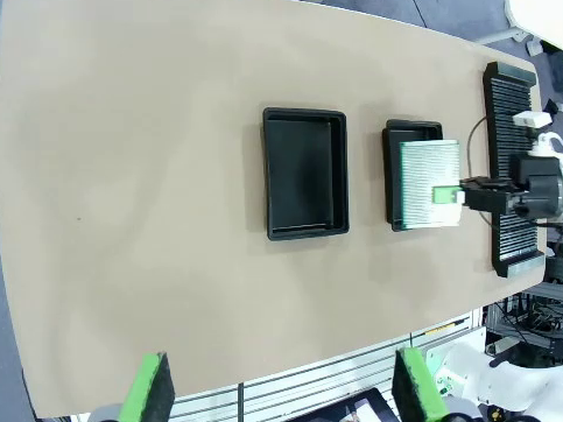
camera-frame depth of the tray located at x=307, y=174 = 64.2 centimetres
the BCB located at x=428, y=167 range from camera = 53.6 centimetres
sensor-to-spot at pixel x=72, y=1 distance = 47.2 centimetres
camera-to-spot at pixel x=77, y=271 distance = 49.8 centimetres
